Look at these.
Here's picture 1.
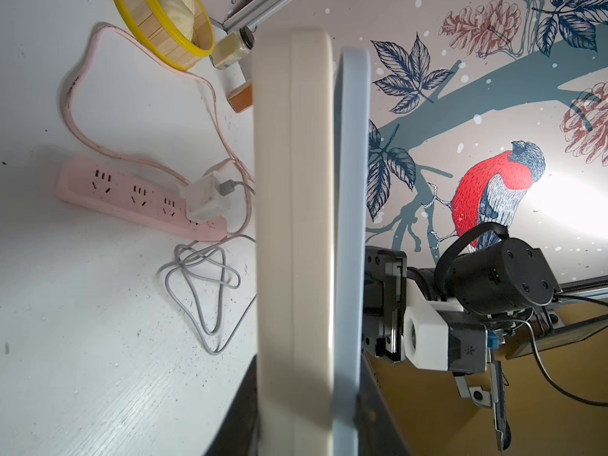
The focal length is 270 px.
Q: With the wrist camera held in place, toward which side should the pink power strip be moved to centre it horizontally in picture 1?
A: Right
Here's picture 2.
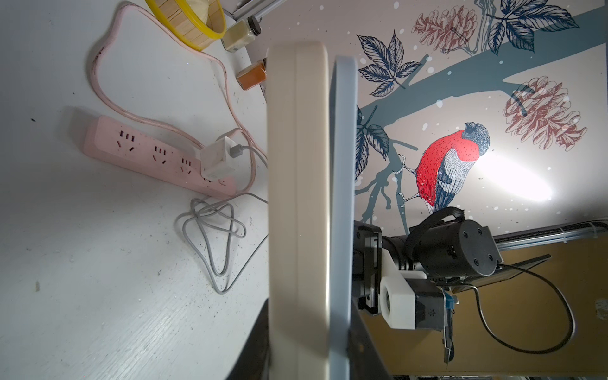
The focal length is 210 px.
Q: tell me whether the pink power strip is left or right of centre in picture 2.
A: Left
